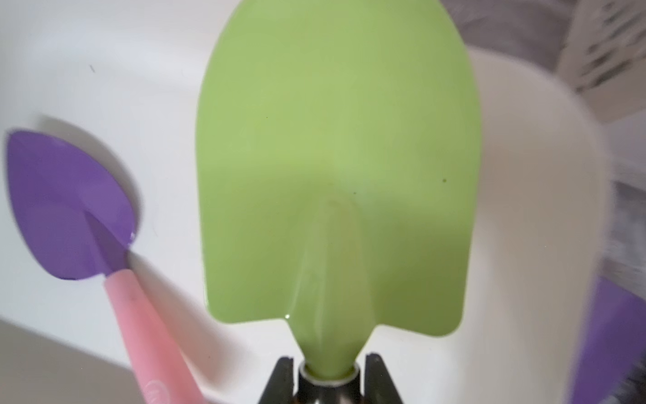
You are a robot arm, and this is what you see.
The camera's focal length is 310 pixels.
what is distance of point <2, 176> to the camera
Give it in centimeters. 22.1 centimeters.
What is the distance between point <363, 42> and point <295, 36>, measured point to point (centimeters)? 1.9 centimeters.
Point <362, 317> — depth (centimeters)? 8.2 centimeters.
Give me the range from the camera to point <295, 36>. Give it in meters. 0.087 meters.
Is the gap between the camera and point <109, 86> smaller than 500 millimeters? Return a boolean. True
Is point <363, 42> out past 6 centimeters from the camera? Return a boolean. True
